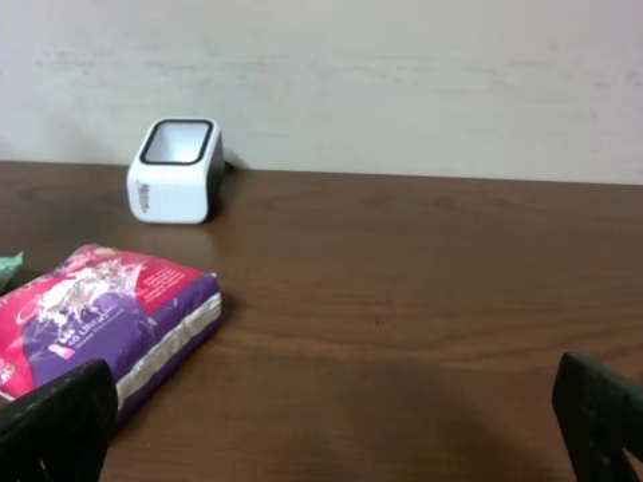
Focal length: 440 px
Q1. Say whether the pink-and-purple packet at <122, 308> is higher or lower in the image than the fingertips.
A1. higher

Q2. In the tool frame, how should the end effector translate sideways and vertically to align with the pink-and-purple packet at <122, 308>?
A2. 13.1cm to the left, 8.2cm down

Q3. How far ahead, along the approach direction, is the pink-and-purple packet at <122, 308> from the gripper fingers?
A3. 15.8cm

